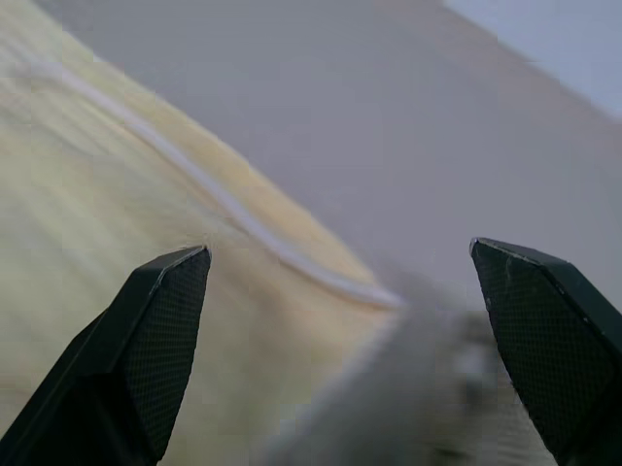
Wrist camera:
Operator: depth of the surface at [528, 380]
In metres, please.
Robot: roughly 0.076 m
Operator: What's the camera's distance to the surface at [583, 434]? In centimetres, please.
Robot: roughly 6.2 cm
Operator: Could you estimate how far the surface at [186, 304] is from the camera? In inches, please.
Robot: roughly 3.4 in
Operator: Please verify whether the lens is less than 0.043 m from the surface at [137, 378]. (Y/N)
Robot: N
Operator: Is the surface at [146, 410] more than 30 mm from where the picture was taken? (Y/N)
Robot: Y
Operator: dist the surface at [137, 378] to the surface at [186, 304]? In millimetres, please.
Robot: roughly 24 mm
